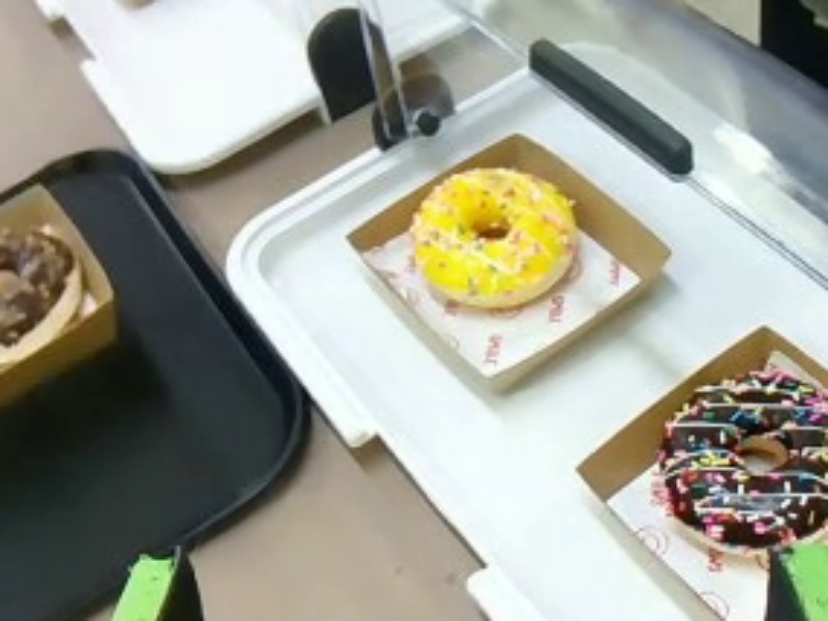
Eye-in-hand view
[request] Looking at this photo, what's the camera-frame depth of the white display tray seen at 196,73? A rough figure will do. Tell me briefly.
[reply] It's about 76 cm away.
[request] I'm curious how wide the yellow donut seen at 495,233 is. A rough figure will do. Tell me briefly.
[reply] roughly 9 cm
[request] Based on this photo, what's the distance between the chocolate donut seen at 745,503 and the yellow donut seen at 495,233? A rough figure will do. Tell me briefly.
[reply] 21 cm
